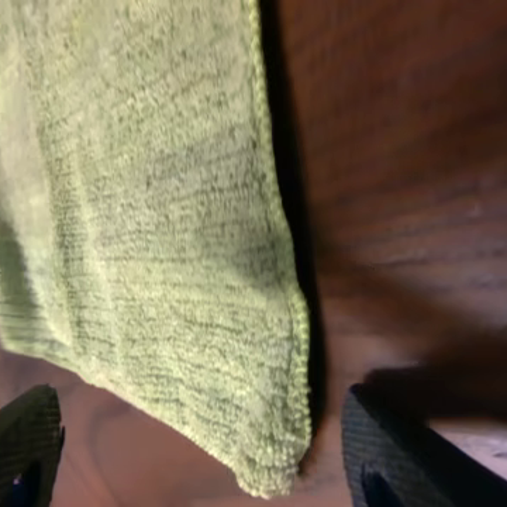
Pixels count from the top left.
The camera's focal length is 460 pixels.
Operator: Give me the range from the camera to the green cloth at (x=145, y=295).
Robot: About 0.152 metres from the camera.
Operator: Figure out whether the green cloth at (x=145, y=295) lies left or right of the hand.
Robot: Hmm, left.
